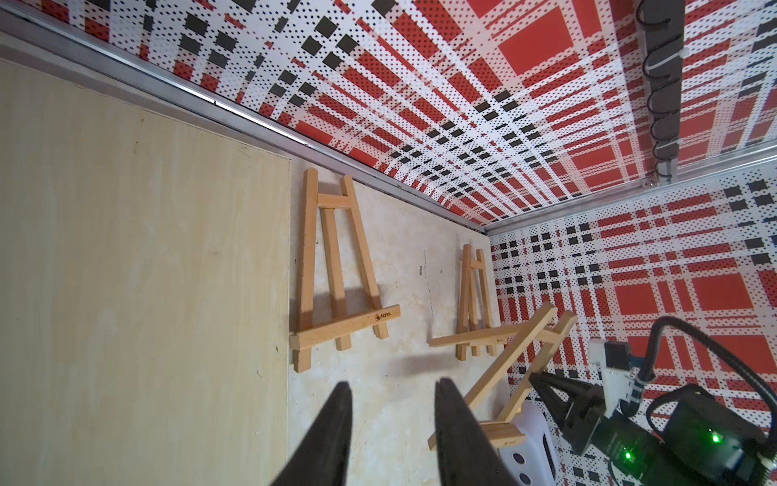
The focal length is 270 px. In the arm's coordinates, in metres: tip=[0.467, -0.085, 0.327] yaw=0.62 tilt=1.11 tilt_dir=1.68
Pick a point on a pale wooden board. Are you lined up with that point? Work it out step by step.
Pale wooden board: at (144, 208)
Going straight down, the gripper lands at: (197, 380)
Offset right in the image ~ -0.090 m
Offset up in the image ~ 0.154 m
Image right, in the arm's axes = (cos(yaw), sin(yaw)) = (cos(0.62), sin(0.62)) = (0.814, 0.581)
Image up, in the arm's axes = (-sin(yaw), cos(yaw)) = (-0.581, 0.814)
Move = offset right * image right + offset up * image up = -0.090 * (0.814, 0.581) + 0.154 * (-0.581, 0.814) = (-0.163, 0.073) m
Target = tip + move = (0.467, -0.085) + (-0.163, 0.073) = (0.304, -0.012) m
Length of the move = sqrt((-0.163)**2 + 0.073**2) = 0.179 m
Lined up (within 0.02 m)? 0.179 >= 0.02, so no
